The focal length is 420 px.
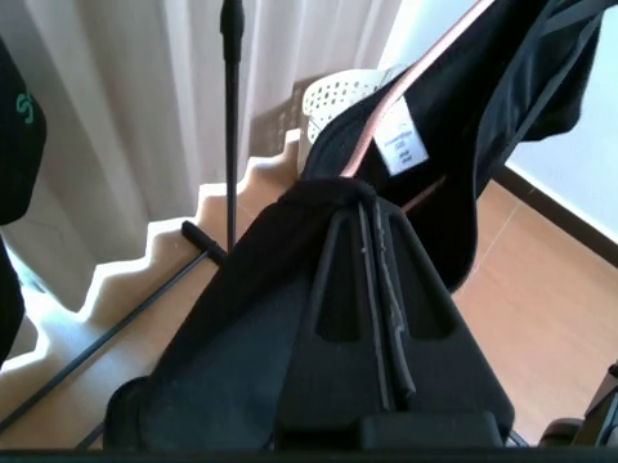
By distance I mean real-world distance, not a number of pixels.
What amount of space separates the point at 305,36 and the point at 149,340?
3.102 ft

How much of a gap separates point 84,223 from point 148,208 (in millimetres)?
213

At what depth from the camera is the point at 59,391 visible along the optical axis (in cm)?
106.9

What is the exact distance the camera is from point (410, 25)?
150.9 centimetres

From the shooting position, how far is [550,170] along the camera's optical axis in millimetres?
1474

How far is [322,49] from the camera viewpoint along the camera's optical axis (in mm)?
1306

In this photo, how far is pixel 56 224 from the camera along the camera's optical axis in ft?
3.091

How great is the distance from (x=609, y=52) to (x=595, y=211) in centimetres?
57.2

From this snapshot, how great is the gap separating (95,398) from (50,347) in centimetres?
18.4

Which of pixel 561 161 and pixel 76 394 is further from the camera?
pixel 561 161

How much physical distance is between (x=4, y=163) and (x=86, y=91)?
0.295m

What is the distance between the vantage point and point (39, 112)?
63.6 cm

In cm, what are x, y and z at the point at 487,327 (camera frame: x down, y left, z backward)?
(31.1, -57.8, -131.8)

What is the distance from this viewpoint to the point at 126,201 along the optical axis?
1.064 m

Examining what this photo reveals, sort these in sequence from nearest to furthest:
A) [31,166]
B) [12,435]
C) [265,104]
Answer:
[31,166]
[12,435]
[265,104]

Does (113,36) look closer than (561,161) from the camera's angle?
Yes

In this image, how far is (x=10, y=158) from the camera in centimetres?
54.8

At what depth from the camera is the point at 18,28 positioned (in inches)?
23.83

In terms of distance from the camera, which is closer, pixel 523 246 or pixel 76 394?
pixel 76 394

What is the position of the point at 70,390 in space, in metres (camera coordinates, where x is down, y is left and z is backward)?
(0.395, 0.591, -1.073)

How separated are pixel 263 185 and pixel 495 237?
2.852 ft

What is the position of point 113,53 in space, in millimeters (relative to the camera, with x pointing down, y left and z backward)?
(-321, 348, -772)

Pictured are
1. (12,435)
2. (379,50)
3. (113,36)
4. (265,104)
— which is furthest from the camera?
(379,50)
